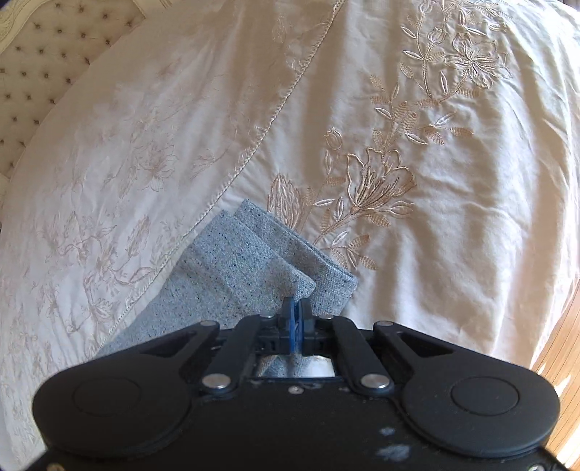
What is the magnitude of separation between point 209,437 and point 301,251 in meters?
0.174

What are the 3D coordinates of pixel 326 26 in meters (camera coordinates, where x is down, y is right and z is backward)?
(-0.222, 0.030, -0.220)

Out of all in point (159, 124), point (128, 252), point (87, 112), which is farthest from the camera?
point (87, 112)

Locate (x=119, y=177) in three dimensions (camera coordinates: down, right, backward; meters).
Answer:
(-0.104, -0.314, -0.393)

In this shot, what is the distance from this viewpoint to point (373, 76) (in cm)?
19.8

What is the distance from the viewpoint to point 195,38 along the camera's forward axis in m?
0.522

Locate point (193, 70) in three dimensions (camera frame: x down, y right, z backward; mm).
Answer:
(-325, -204, -425)

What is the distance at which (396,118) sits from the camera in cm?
18.9

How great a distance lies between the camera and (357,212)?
20.6 centimetres

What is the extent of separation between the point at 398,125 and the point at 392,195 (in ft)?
0.187

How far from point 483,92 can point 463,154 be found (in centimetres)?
5.9

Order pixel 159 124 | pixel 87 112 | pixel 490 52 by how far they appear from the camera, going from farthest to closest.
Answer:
1. pixel 87 112
2. pixel 159 124
3. pixel 490 52

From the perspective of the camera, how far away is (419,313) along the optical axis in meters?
0.172

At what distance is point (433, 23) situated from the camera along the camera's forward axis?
16.2 cm

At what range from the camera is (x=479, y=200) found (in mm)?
153

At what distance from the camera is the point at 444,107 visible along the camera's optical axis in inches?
6.56

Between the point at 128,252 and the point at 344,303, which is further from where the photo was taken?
the point at 128,252

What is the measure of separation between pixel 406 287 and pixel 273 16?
37.1cm

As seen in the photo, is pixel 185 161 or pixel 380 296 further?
pixel 185 161

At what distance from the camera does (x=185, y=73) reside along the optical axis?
0.439m

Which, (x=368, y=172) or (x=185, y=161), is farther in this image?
(x=185, y=161)

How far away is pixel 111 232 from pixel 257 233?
0.273 meters

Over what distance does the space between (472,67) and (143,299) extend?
0.396m
